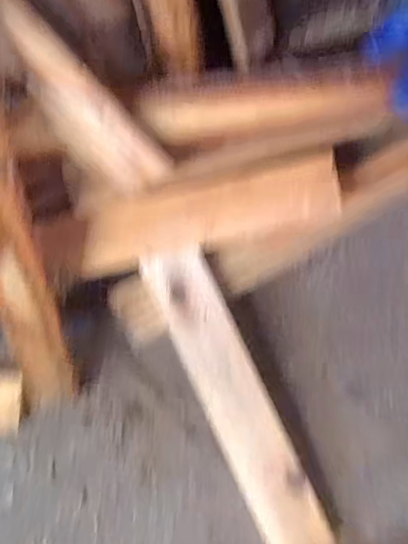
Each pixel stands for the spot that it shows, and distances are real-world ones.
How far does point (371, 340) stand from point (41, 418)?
367 mm

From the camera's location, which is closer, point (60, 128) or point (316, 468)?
point (60, 128)

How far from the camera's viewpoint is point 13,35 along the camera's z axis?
31.1 cm

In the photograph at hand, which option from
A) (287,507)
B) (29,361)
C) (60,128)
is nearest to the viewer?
(60,128)

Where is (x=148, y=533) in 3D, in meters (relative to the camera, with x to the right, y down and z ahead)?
(-0.063, 0.259, 0.538)

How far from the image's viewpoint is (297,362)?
0.569m

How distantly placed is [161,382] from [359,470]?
0.735 feet

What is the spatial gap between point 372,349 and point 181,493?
0.839 ft

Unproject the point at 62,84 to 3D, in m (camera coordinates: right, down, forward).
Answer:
(-0.112, -0.149, 0.348)

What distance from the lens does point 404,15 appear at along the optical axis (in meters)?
0.411

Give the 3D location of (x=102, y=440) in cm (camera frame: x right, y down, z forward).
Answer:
(-11.1, 17.2, 53.2)

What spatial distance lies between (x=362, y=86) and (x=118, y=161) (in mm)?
227

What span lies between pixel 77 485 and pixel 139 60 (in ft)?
1.444

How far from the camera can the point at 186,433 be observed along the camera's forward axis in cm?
54.8

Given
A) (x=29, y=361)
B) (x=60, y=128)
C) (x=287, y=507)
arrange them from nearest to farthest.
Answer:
(x=60, y=128)
(x=29, y=361)
(x=287, y=507)

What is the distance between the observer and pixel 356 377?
0.582 meters

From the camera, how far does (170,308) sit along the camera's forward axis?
0.503 meters

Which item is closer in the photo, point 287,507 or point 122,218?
point 122,218

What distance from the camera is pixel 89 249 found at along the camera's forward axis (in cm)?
46.2

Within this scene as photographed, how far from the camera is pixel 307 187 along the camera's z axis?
49.1 cm

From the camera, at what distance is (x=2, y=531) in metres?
0.527

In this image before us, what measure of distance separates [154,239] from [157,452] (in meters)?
0.228

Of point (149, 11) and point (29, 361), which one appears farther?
point (29, 361)
